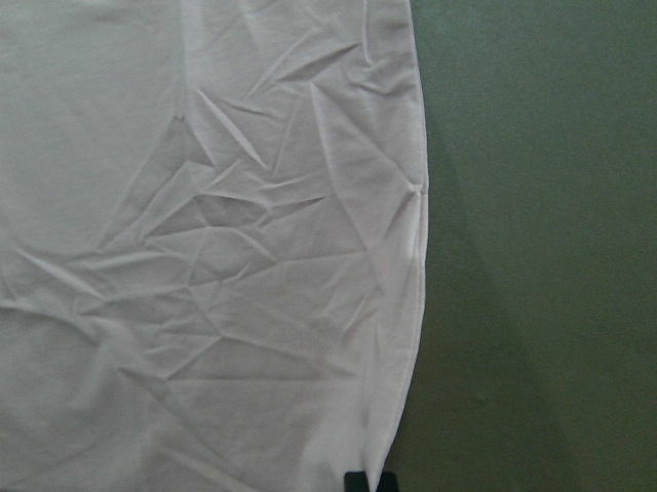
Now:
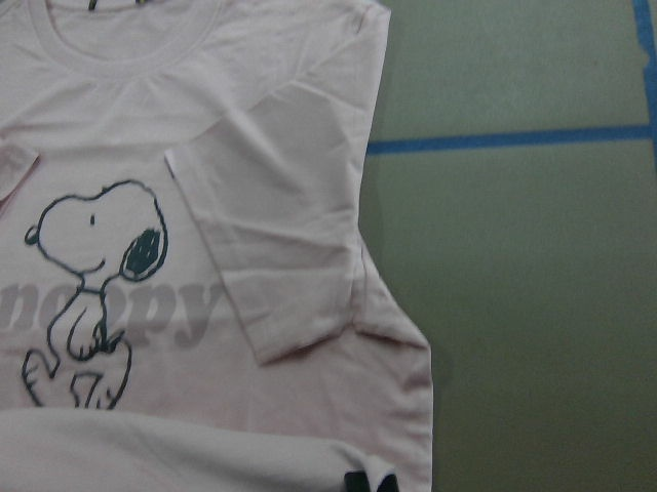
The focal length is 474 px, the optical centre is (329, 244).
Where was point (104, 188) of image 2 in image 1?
out of view
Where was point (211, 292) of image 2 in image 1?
out of view
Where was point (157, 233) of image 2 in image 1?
out of view
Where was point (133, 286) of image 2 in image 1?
out of view
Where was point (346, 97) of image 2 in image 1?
out of view
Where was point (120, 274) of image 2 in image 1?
out of view
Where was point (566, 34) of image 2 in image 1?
out of view
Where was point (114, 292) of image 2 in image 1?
out of view
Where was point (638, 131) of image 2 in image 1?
out of view
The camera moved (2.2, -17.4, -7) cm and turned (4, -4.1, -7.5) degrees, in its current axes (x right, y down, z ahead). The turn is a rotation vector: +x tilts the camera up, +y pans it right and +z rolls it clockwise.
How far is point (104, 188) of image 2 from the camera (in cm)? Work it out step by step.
In image 1: out of view, so can't triangulate
Depth by eye ≈ 36.5 cm
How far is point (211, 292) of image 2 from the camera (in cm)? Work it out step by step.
In image 1: out of view, so can't triangulate
Depth by eye ≈ 32.9 cm
